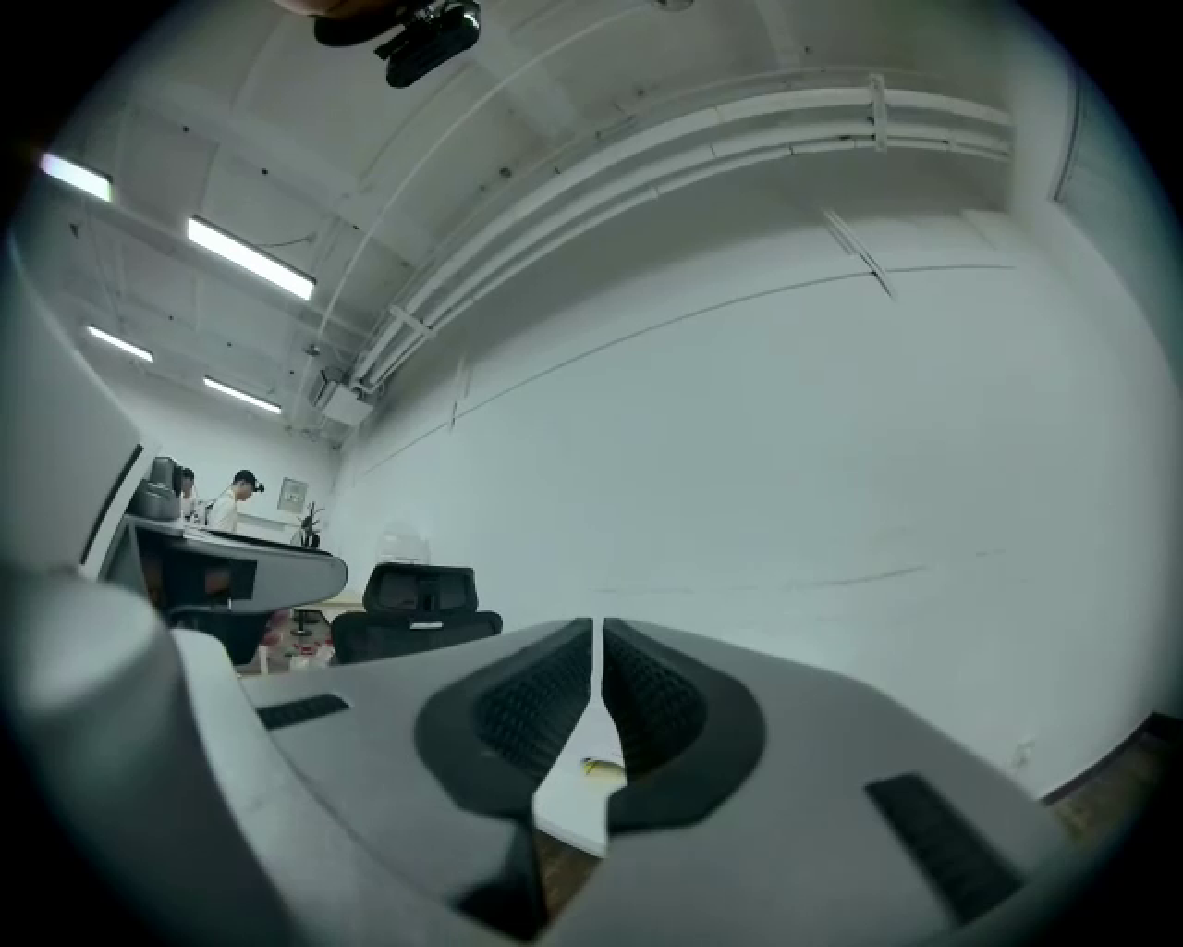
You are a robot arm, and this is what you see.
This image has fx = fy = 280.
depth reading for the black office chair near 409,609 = 26 inches
